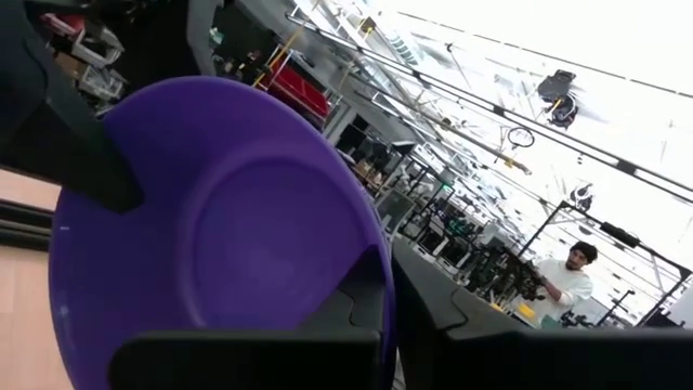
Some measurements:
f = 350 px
Distance from camera: which is greater, the spot at pixel (497,285) or the spot at pixel (387,27)? Answer in a sentence.

The spot at pixel (387,27) is further.

How far is the spot at pixel (74,179) from where the picture was taken? Tell me briefly.

Estimated at 0.12 m.

So how far away from us is the spot at pixel (544,95) in this picture? Answer in a sentence.

It's 3.77 m away.

I need to know: is the spot at pixel (127,157) nearer the camera than the spot at pixel (640,128) is? Answer yes or no.

yes

Next, the distance between the spot at pixel (544,95) and the spot at pixel (192,127). Answer in a sentence.

That's roughly 4.37 m.

From this vantage point, how far off is the spot at pixel (192,127)? Tell me briefly.

Looks like 0.13 m.

